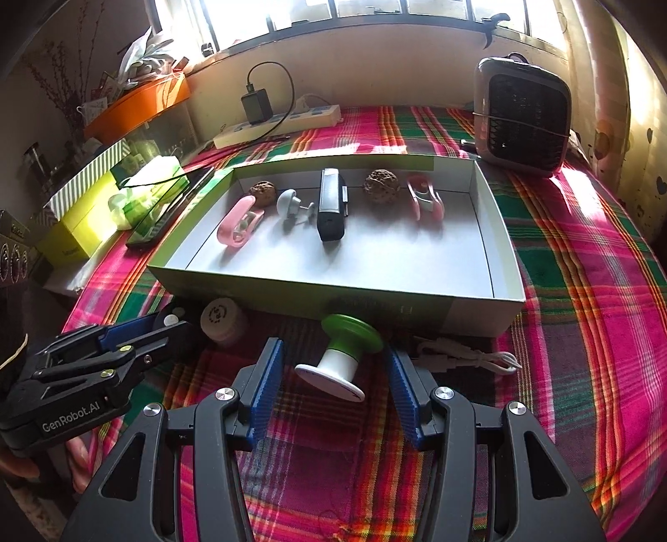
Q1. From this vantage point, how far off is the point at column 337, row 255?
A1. around 17.8 centimetres

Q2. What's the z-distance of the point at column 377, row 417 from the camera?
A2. around 10.9 centimetres

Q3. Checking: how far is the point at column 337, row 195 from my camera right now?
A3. around 18.1 centimetres

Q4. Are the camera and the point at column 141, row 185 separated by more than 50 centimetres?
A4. no

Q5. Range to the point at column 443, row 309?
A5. around 10.8 centimetres

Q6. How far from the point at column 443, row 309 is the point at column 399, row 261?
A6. around 6.3 centimetres

